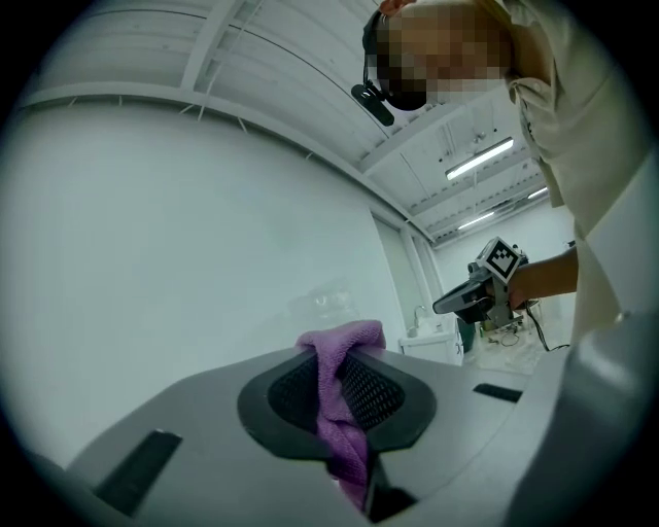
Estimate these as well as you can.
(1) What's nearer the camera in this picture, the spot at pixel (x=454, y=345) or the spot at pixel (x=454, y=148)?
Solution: That would be the spot at pixel (x=454, y=345).
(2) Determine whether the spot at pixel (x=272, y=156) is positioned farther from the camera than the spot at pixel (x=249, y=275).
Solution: yes
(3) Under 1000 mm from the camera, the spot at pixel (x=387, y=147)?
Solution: no
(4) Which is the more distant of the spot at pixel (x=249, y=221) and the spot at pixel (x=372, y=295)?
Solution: Farther: the spot at pixel (x=372, y=295)
